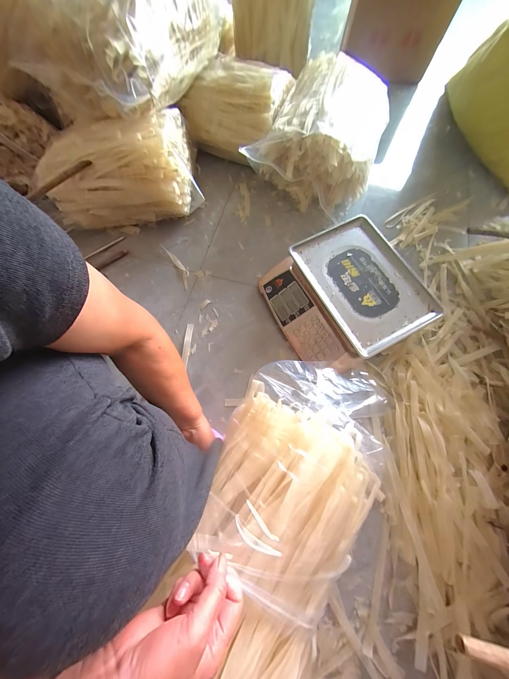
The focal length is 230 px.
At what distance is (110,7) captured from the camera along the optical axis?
48.3 centimetres

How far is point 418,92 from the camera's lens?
1022 millimetres

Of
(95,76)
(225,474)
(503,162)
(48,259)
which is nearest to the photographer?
(48,259)

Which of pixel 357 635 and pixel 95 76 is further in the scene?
pixel 95 76

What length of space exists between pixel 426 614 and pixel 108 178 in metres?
1.214

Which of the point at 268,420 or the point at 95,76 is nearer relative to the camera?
the point at 268,420

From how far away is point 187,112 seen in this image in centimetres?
73.8

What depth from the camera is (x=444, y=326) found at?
0.626m

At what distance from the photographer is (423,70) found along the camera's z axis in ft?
3.139

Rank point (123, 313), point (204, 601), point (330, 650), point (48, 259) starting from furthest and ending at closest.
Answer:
point (330, 650) → point (123, 313) → point (204, 601) → point (48, 259)

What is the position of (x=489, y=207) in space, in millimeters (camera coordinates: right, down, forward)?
(828, -464, 807)

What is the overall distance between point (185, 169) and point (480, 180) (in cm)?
102.1

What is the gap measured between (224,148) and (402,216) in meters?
0.643

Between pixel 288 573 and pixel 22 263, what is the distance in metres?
0.399

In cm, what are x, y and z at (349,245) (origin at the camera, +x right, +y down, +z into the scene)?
(25.4, -25.2, 61.5)

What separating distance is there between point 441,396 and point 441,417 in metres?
0.050

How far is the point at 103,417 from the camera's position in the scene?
191 millimetres

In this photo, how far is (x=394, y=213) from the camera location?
2.574 feet

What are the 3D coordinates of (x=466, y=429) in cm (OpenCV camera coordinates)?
(48.1, 20.4, 52.0)

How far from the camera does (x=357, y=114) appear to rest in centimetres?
67.8

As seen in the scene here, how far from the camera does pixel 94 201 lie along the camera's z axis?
64.4 centimetres

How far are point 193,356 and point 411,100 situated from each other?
1.495 metres

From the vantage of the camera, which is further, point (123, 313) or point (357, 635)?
point (357, 635)
